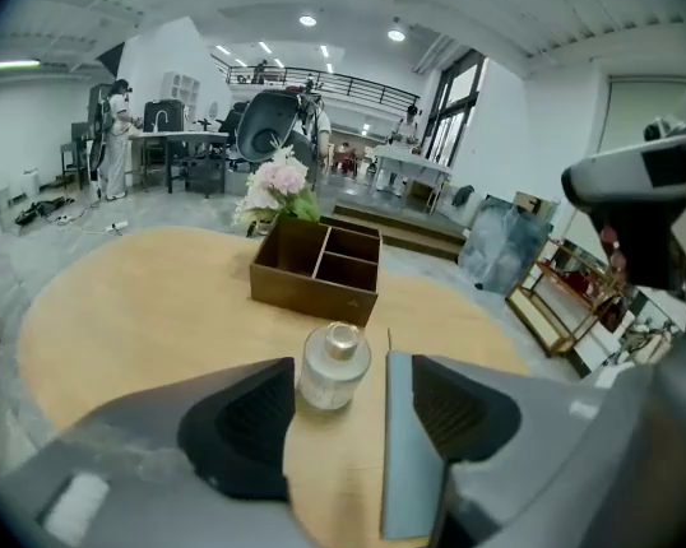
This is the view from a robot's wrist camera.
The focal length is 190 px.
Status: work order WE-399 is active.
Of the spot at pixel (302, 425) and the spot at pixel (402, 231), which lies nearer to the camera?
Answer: The spot at pixel (302, 425).
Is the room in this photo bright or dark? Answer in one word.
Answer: Bright
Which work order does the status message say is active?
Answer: WE-399
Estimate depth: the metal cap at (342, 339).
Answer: 0.16m.
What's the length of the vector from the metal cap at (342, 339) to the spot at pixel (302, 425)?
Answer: 0.11m.
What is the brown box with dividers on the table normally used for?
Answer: It is normally used for keeping small items sorted and tidy.
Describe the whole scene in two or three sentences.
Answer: A gripper reaches over a round, light wooden table that holds a small bottle, a brown divided box and a flat blue-grey object, with pink and white flowers by the box. Behind it is a large white-walled room with people, desks and an upper level with a railing. The view is curved by a wide-angle lens.
